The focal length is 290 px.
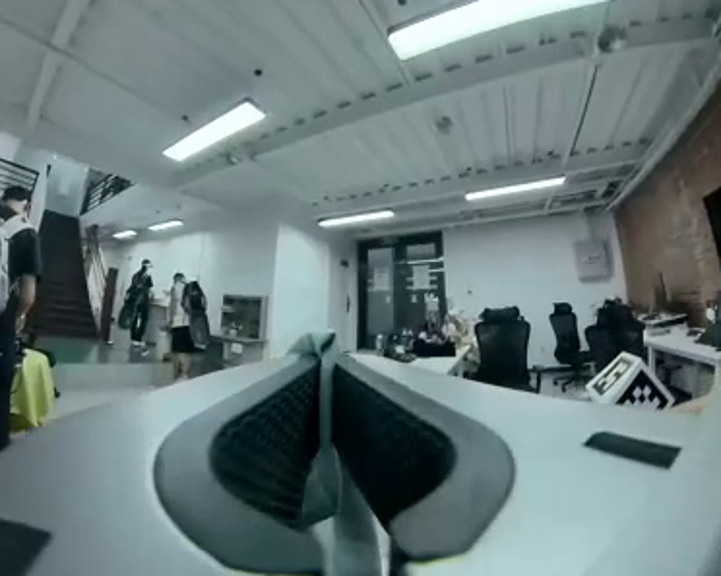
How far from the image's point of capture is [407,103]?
6.347ft

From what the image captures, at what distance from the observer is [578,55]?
136.0cm

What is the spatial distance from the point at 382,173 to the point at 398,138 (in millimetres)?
841

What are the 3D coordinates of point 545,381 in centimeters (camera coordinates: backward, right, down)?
(-424.1, 279.4, 152.0)

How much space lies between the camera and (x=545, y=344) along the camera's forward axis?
4728mm

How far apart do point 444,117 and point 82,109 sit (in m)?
3.649

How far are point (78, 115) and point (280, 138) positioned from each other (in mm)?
2236

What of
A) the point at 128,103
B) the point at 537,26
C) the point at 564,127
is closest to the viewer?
the point at 537,26

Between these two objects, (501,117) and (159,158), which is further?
(159,158)

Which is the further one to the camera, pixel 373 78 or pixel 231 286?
pixel 231 286

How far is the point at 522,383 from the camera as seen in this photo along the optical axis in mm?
2613

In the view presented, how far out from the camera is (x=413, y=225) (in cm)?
556.7

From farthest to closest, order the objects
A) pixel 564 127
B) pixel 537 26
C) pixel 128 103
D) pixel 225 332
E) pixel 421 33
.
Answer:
pixel 225 332 > pixel 564 127 > pixel 128 103 > pixel 537 26 > pixel 421 33

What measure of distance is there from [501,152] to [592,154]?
128.8 cm

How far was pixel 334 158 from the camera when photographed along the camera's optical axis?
3140 mm

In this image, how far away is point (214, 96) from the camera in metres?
1.918

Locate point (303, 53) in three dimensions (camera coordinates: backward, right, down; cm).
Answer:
(-157.1, -37.6, -161.3)

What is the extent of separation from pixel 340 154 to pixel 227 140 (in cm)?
127.1

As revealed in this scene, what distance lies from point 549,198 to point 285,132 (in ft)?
13.070

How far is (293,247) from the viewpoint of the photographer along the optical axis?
450.6 centimetres

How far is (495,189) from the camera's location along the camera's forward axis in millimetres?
3320

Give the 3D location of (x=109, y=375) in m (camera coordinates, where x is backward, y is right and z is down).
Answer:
(-2.869, -2.934, 1.240)
